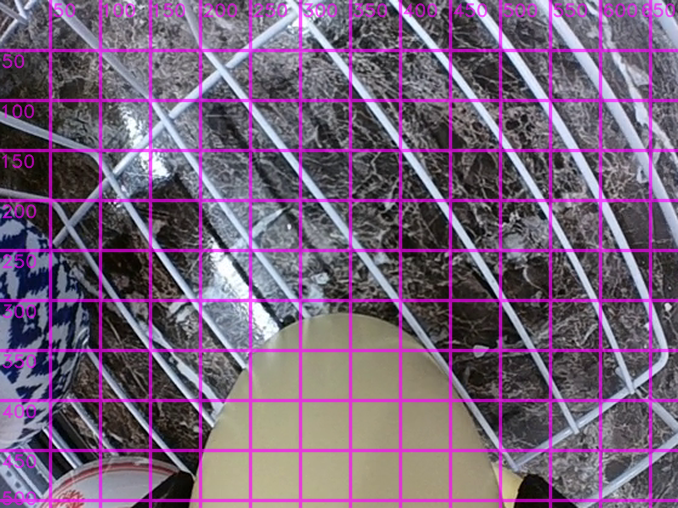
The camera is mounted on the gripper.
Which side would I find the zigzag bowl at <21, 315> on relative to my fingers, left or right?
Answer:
Pretty sure it's left.
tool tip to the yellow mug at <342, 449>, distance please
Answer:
Around 32 mm, I'd say.
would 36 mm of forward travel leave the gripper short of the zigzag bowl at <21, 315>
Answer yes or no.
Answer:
No
